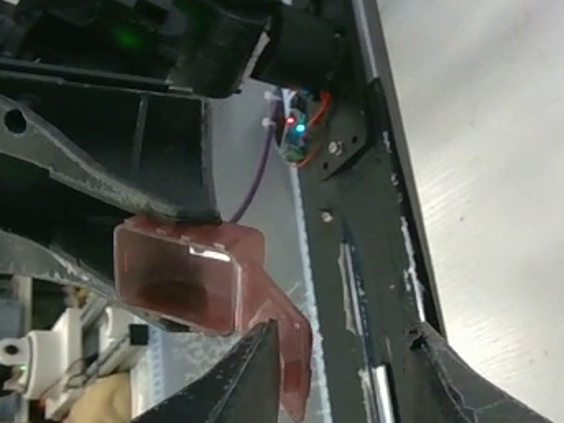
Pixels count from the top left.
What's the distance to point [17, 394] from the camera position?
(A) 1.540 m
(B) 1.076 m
B
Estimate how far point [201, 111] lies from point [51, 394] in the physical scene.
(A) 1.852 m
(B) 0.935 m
B
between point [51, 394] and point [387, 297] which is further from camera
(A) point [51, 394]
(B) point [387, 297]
A
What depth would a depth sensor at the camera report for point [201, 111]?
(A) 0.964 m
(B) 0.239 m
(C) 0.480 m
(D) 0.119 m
B
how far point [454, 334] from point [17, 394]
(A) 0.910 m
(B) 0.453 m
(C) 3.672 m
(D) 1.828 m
A
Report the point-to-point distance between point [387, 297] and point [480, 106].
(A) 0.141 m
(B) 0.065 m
A
